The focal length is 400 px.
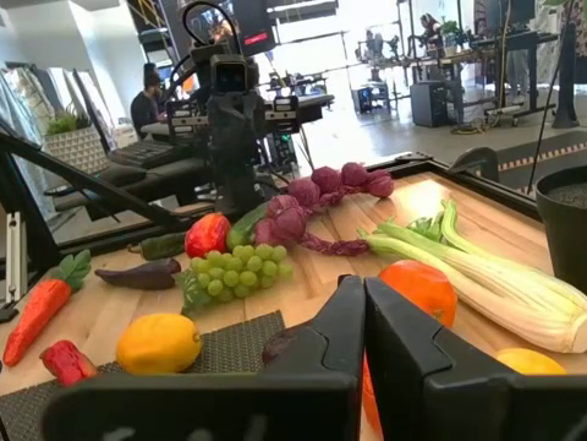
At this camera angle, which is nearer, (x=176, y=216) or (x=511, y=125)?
(x=176, y=216)

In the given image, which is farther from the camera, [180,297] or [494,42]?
[494,42]

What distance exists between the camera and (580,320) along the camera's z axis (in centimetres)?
26.7

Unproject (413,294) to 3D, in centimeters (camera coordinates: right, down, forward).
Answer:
(9.6, 5.9, 30.7)

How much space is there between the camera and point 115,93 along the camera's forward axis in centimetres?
448.3

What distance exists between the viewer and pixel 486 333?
327 millimetres

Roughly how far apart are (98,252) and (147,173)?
313 mm

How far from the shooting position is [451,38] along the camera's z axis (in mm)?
4228

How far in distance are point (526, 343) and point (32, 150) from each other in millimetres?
734

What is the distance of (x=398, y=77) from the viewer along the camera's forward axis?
486.7 centimetres

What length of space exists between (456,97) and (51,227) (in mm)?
4374

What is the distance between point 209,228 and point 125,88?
4.518m

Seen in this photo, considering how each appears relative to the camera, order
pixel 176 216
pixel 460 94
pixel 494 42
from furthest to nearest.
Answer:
1. pixel 460 94
2. pixel 494 42
3. pixel 176 216

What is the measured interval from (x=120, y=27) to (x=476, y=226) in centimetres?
480.0

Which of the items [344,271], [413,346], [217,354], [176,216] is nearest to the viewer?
[413,346]

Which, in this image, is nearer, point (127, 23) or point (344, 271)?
point (344, 271)

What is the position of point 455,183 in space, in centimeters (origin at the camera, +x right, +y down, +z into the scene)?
(29.1, -6.7, 68.6)

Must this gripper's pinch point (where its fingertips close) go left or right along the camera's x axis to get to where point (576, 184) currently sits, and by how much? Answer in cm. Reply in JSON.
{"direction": "right", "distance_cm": 25.9}

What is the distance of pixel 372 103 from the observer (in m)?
4.967

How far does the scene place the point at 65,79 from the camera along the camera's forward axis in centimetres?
397.4

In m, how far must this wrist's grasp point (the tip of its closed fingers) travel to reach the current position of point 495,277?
0.282

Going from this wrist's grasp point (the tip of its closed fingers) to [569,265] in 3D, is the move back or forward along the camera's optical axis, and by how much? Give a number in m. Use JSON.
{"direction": "forward", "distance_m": 0.222}

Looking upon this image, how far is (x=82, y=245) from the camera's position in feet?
2.528

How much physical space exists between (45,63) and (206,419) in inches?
203.20

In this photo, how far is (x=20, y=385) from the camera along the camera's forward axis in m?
0.421

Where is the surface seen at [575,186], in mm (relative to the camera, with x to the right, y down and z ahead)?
(277, -33, 362)

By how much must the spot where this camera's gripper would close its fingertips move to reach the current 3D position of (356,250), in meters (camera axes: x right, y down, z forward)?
(0.063, 0.020, 0.402)
